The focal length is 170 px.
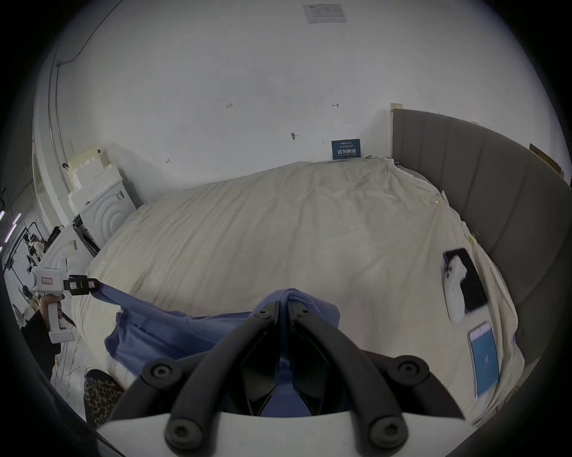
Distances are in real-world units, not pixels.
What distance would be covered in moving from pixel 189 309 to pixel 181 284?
9.4 cm

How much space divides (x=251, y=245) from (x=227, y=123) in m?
0.85

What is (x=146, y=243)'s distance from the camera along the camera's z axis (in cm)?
60.8

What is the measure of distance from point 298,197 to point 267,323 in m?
0.58

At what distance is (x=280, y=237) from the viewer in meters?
0.47

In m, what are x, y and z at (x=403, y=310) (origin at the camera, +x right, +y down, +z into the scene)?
(0.216, 0.151, 0.241)

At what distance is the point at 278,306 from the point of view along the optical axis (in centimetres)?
9.4

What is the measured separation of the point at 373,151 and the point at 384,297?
3.081 ft

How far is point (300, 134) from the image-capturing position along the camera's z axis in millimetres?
896

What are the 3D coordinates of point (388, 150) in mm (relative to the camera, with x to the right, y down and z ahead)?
(644, -491, 868)

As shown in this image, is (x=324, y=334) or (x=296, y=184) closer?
(x=324, y=334)

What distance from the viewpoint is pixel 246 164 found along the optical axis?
1046 mm

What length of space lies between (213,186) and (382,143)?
1098 mm

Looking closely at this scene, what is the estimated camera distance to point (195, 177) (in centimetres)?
113.1

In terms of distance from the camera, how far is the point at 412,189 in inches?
19.37

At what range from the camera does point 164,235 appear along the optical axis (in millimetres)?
625

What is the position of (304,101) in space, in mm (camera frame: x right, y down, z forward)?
(102, -710, 767)

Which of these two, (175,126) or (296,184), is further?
(175,126)

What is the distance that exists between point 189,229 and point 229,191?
314mm

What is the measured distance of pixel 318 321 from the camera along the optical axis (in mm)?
76

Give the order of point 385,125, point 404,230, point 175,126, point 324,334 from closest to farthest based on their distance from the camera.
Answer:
point 324,334, point 404,230, point 385,125, point 175,126

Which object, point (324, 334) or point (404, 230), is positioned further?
point (404, 230)

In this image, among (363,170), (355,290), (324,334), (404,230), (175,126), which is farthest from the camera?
(175,126)
